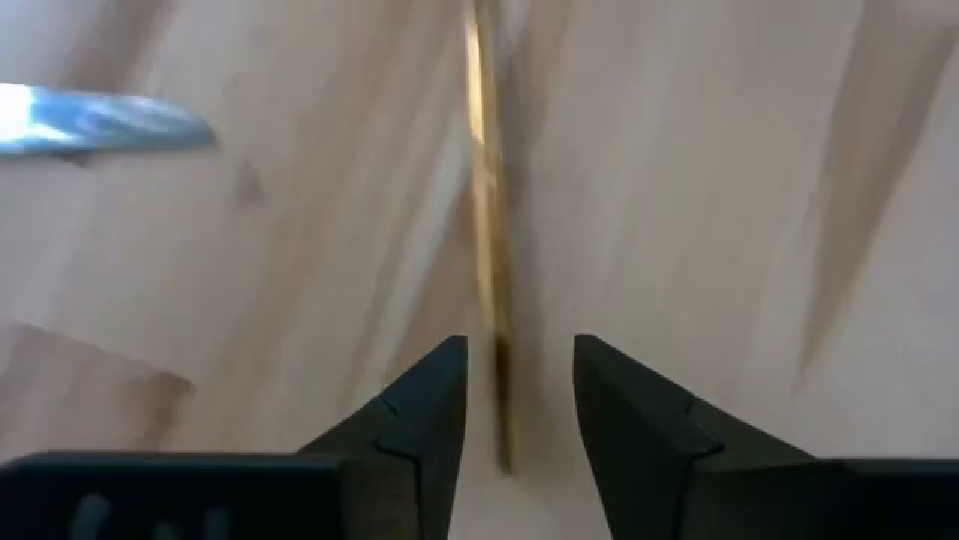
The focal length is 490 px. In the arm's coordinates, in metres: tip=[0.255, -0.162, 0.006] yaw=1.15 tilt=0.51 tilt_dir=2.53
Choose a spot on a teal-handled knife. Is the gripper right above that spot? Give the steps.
Teal-handled knife: at (54, 120)
Going straight down, the gripper lands at: (516, 359)
Gap right in the image ≈ -0.115 m
Gap up in the image ≈ 0.059 m
Image right, in the arm's axes = (cos(yaw), sin(yaw)) = (cos(1.15), sin(1.15)) = (0.408, 0.913)
Image up, in the arm's axes = (-sin(yaw), cos(yaw)) = (-0.913, 0.408)
Move = gap right * image right + gap up * image up = -0.115 * (0.408, 0.913) + 0.059 * (-0.913, 0.408) = (-0.101, -0.081) m
New position = tip + move = (0.255, -0.162) + (-0.101, -0.081) = (0.154, -0.243) m
Distance to move = sqrt((-0.101)^2 + (-0.081)^2) = 0.129 m
Lined up (within 0.02 m)? 0.129 >= 0.02, so no
